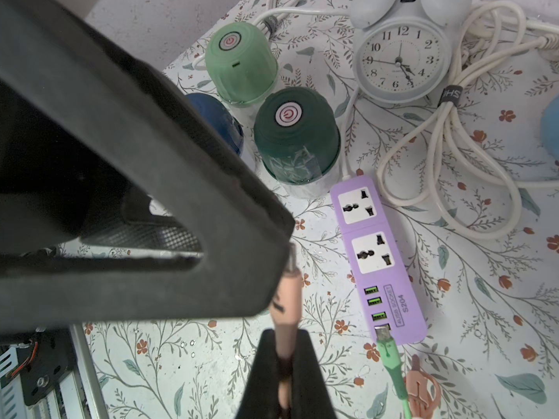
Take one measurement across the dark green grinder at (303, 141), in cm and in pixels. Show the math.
Real size ≈ 8.1 cm
Edge pixels: (260, 158), (338, 129)
Apparent size = √((338 − 260)² + (158 − 129)²) = 83 px
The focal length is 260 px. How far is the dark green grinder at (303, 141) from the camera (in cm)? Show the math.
Distance = focal length × real size / apparent size = 260 × 8.1 / 83 = 25.4 cm
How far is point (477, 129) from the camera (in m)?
0.311
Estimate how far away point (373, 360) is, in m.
0.256
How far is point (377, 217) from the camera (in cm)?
27.4
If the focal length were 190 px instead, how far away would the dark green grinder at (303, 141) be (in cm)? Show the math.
Distance = focal length × real size / apparent size = 190 × 8.1 / 83 = 18.5 cm
